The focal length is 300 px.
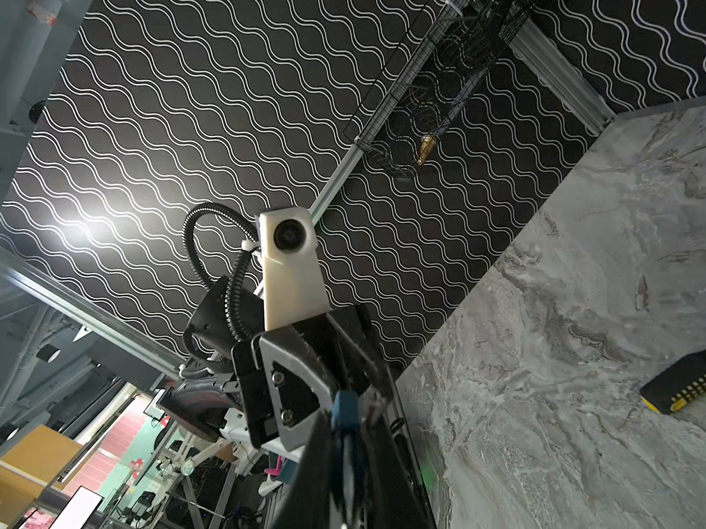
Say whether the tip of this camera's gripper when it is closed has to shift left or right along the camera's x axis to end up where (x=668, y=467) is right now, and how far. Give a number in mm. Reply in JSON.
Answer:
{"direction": "right", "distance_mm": 296}

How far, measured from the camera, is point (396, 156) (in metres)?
0.661

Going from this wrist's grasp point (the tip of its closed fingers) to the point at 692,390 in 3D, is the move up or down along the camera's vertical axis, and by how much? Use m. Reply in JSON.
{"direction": "down", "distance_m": 0.062}

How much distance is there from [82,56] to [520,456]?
3.214ft

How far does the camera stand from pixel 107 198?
0.629m

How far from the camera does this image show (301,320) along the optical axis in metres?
0.198

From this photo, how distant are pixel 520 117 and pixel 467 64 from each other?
16.8 centimetres

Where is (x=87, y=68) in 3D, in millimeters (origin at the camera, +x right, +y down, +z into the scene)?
(-521, -362, 562)

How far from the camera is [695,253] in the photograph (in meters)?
0.360

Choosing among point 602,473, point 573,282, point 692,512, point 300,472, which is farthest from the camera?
point 573,282

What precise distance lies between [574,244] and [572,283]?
0.252ft

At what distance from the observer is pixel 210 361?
267mm

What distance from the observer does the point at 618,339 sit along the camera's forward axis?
377mm

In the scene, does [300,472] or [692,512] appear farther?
[692,512]

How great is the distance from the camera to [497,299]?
59.6 centimetres

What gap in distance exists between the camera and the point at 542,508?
1.141ft

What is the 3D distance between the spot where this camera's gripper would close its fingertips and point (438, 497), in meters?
0.486

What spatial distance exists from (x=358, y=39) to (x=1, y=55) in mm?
2351

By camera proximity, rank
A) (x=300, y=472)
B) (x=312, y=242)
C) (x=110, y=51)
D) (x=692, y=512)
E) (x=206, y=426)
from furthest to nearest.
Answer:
(x=110, y=51), (x=206, y=426), (x=692, y=512), (x=312, y=242), (x=300, y=472)

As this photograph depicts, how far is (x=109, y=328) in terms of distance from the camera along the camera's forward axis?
682mm

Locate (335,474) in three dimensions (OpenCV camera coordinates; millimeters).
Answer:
(-5, 51, 78)

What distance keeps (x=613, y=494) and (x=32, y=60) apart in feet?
9.225

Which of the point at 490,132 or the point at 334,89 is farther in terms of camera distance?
the point at 490,132

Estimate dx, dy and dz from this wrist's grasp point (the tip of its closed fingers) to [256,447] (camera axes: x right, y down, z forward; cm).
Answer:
(-5.9, 6.1, 9.4)

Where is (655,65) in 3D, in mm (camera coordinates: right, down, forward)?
(514, -317, 505)

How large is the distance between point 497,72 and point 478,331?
520 mm

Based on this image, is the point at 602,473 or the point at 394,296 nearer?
the point at 602,473
